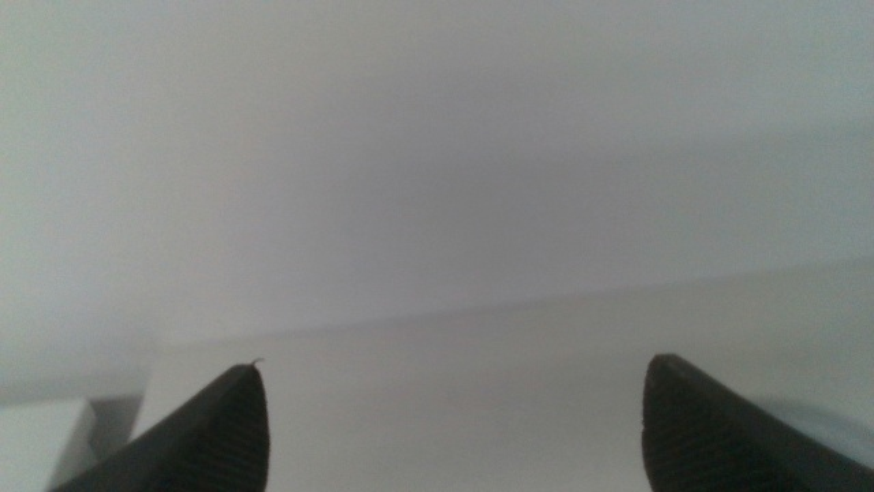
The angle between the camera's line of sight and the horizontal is 32 deg.
